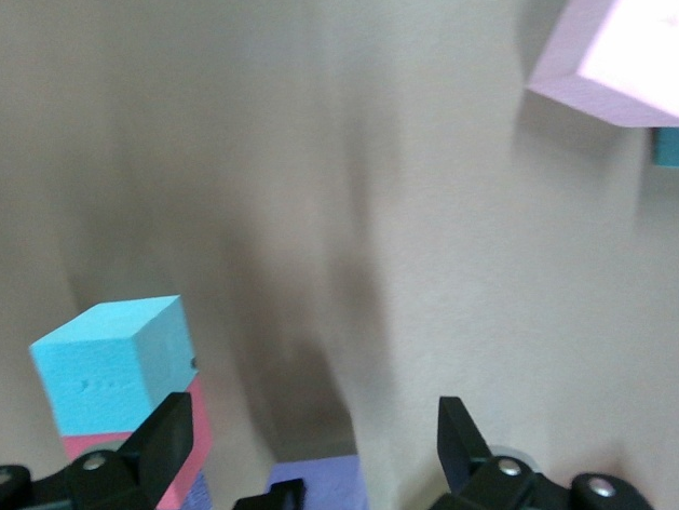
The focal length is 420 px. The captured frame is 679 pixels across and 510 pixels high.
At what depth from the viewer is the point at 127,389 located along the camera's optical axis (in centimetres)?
22.5

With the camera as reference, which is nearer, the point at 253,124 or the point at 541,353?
the point at 253,124

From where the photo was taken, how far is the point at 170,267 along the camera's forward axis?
27.0 cm

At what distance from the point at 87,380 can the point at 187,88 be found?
17.0cm

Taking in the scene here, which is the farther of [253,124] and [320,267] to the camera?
[320,267]

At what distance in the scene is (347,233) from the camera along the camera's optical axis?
0.847ft

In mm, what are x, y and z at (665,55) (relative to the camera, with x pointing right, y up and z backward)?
(135, 82, -172)

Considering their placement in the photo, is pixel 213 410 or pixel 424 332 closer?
pixel 424 332

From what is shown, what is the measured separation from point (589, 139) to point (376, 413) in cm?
21.9

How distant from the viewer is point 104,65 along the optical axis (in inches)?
9.37

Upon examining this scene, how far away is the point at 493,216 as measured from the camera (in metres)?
0.251

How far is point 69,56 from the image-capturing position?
238mm

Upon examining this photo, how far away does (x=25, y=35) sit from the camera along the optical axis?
0.774ft

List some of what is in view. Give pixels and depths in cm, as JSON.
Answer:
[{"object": "light blue block", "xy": [111, 365], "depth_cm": 22.0}]

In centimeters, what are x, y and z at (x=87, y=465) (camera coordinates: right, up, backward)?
(-6.2, -5.2, -10.2)

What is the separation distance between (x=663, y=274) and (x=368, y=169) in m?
0.195

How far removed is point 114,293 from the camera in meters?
0.277

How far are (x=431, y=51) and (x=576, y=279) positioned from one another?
163 millimetres
